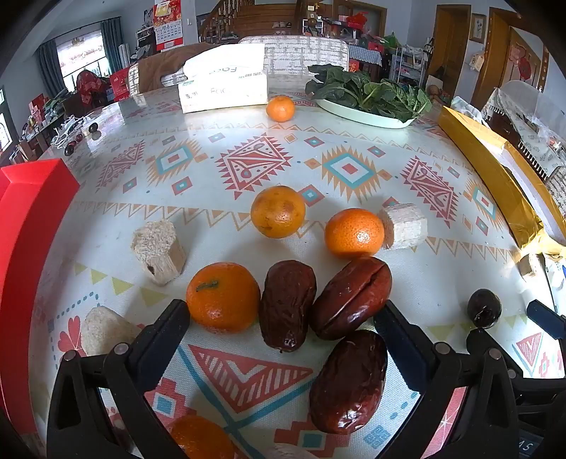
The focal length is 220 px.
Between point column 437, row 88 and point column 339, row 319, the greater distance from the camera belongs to point column 437, row 88.
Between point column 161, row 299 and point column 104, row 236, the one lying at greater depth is point column 104, row 236.
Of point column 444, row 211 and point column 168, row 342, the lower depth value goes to point column 168, row 342.
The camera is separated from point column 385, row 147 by twenty-two centimetres.
